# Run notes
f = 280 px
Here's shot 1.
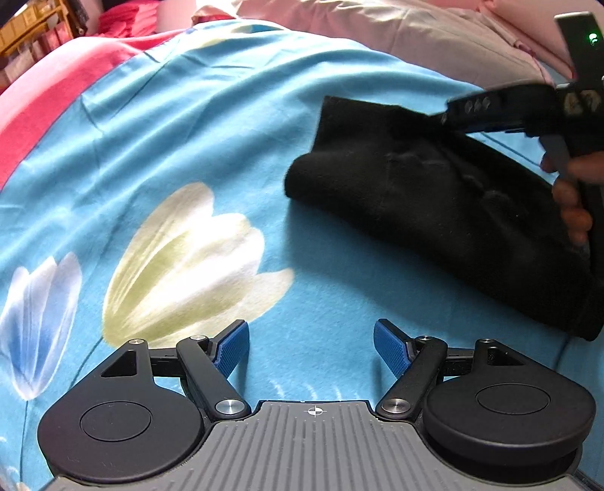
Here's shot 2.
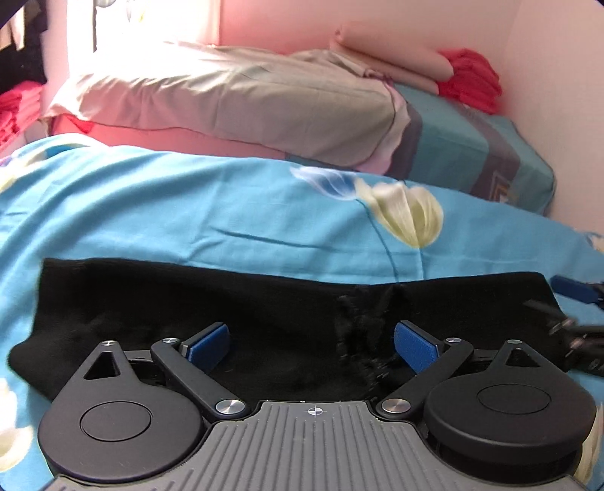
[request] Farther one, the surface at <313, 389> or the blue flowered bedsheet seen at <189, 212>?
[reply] blue flowered bedsheet seen at <189, 212>
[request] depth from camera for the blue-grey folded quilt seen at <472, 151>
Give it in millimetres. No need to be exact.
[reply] 714
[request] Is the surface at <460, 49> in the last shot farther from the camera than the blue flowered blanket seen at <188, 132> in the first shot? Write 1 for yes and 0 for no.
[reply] 1
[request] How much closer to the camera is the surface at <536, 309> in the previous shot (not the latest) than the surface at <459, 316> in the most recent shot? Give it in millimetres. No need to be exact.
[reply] 78
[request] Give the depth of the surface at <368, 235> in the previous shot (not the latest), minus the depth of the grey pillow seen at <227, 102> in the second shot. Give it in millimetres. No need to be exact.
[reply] -429
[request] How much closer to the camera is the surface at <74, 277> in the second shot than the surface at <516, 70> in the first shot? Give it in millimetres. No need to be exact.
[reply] 319
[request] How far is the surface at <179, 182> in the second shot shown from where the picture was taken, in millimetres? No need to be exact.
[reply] 272
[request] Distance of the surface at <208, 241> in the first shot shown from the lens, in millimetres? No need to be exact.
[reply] 175
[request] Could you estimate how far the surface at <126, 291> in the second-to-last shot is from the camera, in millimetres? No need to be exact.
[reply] 152
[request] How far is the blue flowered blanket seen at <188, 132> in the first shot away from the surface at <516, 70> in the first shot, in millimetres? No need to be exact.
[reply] 826
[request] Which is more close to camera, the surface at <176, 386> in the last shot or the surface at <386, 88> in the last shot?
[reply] surface at <176, 386> in the last shot
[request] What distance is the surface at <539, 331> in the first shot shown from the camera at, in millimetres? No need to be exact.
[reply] 152
